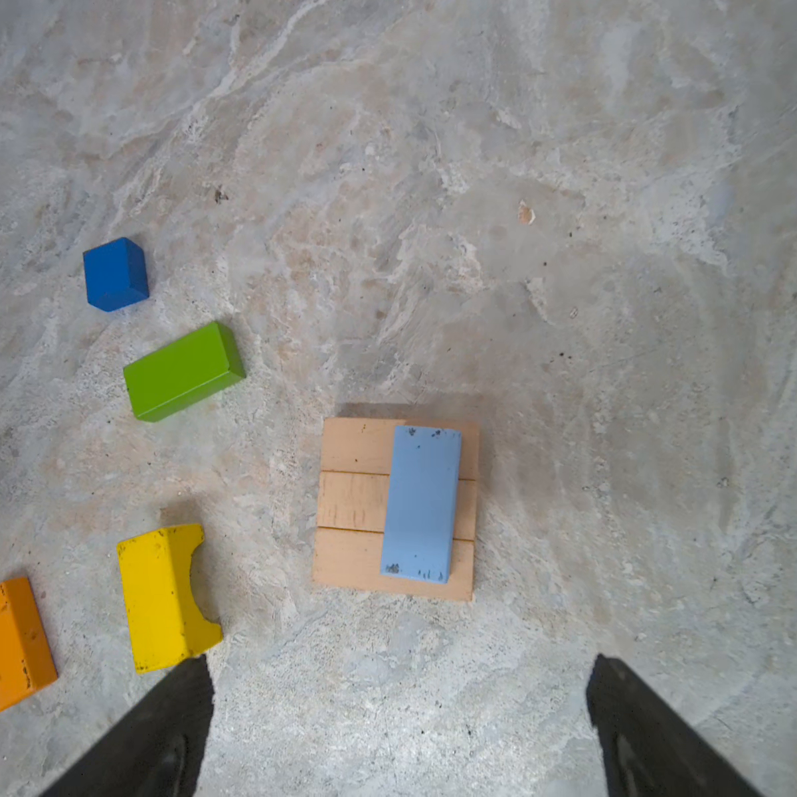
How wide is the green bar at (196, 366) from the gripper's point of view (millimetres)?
32 millimetres

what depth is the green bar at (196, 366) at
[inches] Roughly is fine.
9 inches

